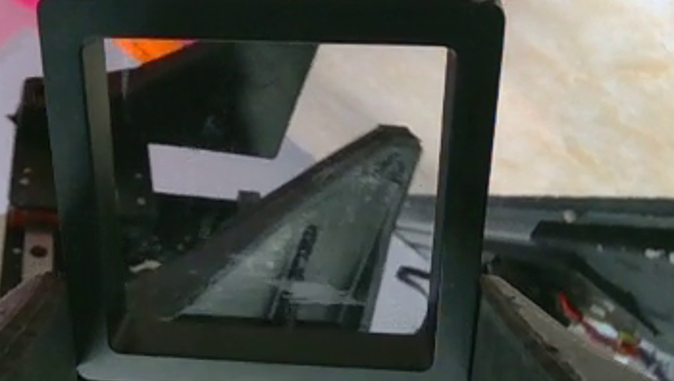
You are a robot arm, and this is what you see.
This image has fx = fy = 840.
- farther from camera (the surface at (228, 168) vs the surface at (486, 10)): The surface at (228, 168).
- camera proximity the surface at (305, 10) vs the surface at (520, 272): The surface at (305, 10).
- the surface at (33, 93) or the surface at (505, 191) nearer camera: The surface at (33, 93).
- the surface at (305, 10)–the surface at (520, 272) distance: 459 mm.
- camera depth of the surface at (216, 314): 147 mm.
